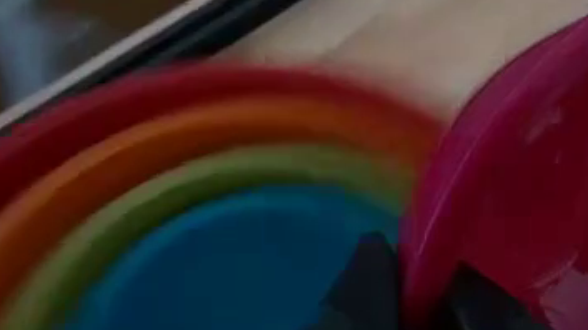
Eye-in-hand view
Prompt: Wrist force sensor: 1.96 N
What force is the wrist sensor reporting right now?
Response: 1.96 N

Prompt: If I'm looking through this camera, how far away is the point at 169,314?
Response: 20.5 cm.

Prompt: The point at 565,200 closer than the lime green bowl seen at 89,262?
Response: Yes.

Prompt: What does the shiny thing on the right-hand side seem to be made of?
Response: It seems to be made of plastic.

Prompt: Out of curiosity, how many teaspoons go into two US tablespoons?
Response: Six teaspoons

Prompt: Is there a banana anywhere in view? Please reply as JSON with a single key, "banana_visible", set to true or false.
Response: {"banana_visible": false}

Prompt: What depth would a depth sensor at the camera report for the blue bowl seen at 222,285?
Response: 20.8 cm.

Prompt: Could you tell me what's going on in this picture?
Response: A dark gripper is at a shiny pink bowl, beside a nested set of red, orange, green and blue bowls on a pale surface.

